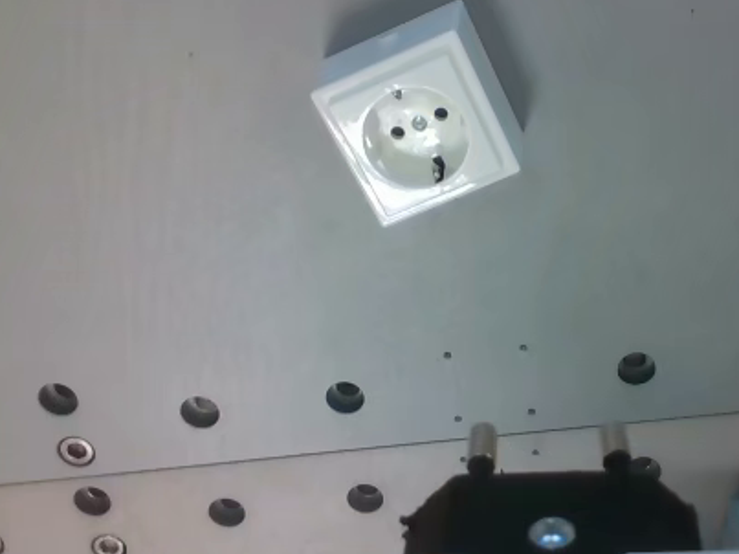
A gripper closing on the white square socket at (409,99) needs an opening of about 66 millimetres.
Looking through the camera, the white square socket at (409,99) is about 426 millimetres away.
